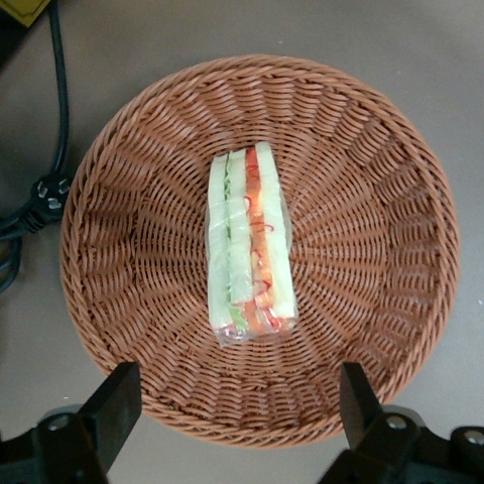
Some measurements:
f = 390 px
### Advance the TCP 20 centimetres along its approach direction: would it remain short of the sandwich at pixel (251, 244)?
No

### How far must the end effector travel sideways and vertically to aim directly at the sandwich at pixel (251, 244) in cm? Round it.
Right 0 centimetres / up 4 centimetres

